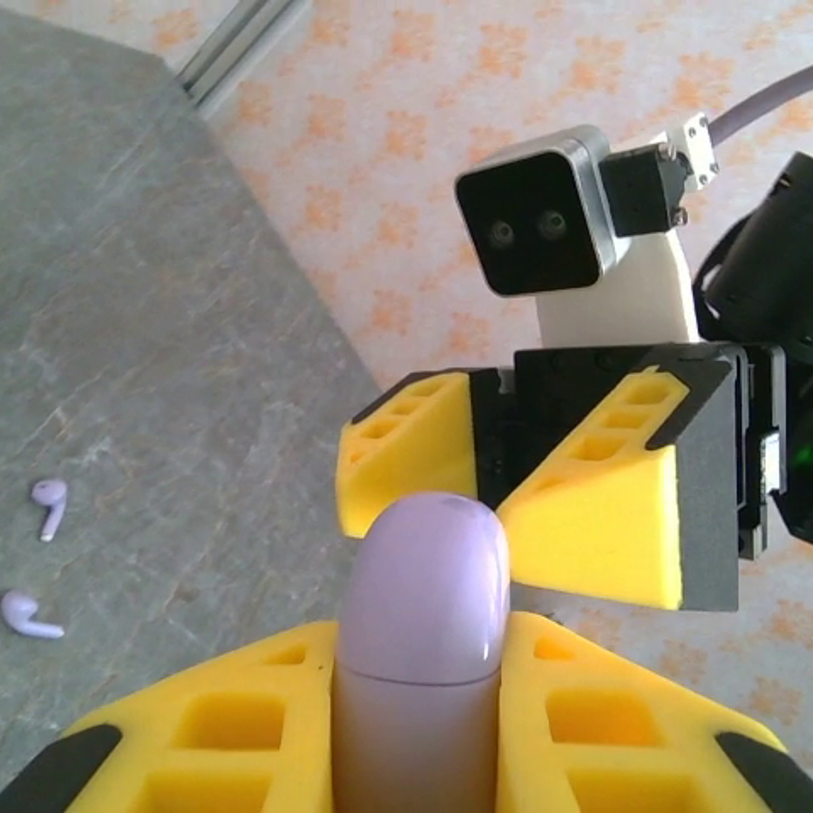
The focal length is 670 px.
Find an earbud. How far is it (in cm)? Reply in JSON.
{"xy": [16, 605], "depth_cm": 30.8}
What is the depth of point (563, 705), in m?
0.07
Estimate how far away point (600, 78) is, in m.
0.62
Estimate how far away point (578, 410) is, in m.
0.21
